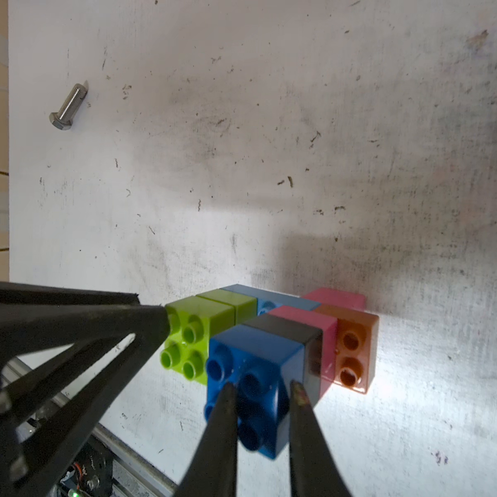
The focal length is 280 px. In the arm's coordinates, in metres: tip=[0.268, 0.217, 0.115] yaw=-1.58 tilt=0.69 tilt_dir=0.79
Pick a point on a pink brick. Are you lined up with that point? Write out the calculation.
Pink brick: at (322, 322)
Going straight down, the gripper lands at: (266, 401)
Error right in the image ~ 0.005 m
Error up in the image ~ 0.016 m
Image right, in the arm's axes = (cos(yaw), sin(yaw)) = (cos(-1.58), sin(-1.58)) = (-0.009, -1.000)
Image up, in the arm's axes = (-sin(yaw), cos(yaw)) = (1.000, -0.009)
Move = error right * image right + error up * image up = 0.005 * (-0.009, -1.000) + 0.016 * (1.000, -0.009) = (0.016, -0.005) m
New position = tip + move = (0.268, 0.217) + (0.016, -0.005) = (0.284, 0.212) m
Distance to move = sqrt(0.016**2 + (-0.005)**2) = 0.017 m
Lined up (within 0.02 m)? 0.017 < 0.02, so yes
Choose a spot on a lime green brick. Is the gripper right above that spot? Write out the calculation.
Lime green brick: at (201, 316)
Going straight down, the gripper lands at: (266, 401)
Error right in the image ~ -0.058 m
Error up in the image ~ 0.013 m
Image right, in the arm's axes = (cos(yaw), sin(yaw)) = (cos(-1.58), sin(-1.58)) = (-0.009, -1.000)
Image up, in the arm's axes = (-sin(yaw), cos(yaw)) = (1.000, -0.009)
Move = error right * image right + error up * image up = -0.058 * (-0.009, -1.000) + 0.013 * (1.000, -0.009) = (0.014, 0.058) m
New position = tip + move = (0.268, 0.217) + (0.014, 0.058) = (0.282, 0.275) m
Distance to move = sqrt(0.014**2 + 0.058**2) = 0.060 m
Lined up (within 0.02 m)? 0.060 >= 0.02, so no
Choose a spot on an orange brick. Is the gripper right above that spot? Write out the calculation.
Orange brick: at (358, 325)
Going straight down, the gripper lands at: (266, 401)
Error right in the image ~ 0.019 m
Error up in the image ~ 0.013 m
Image right, in the arm's axes = (cos(yaw), sin(yaw)) = (cos(-1.58), sin(-1.58)) = (-0.009, -1.000)
Image up, in the arm's axes = (-sin(yaw), cos(yaw)) = (1.000, -0.009)
Move = error right * image right + error up * image up = 0.019 * (-0.009, -1.000) + 0.013 * (1.000, -0.009) = (0.013, -0.019) m
New position = tip + move = (0.268, 0.217) + (0.013, -0.019) = (0.281, 0.198) m
Distance to move = sqrt(0.013**2 + (-0.019)**2) = 0.023 m
Lined up (within 0.02 m)? 0.023 >= 0.02, so no
